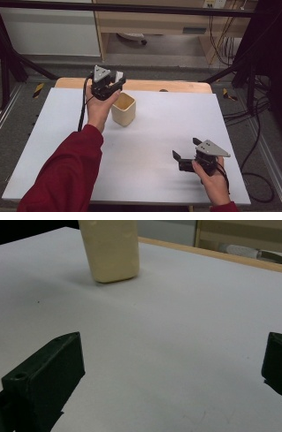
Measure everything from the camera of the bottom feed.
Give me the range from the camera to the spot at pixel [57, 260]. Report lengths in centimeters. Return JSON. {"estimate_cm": 42.2}
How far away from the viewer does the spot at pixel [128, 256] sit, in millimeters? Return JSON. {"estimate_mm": 300}
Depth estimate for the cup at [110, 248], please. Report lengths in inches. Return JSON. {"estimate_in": 11.2}
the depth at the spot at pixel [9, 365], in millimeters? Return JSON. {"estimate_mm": 207}
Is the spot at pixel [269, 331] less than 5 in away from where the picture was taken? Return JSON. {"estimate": false}
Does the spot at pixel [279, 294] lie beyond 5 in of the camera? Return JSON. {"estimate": true}
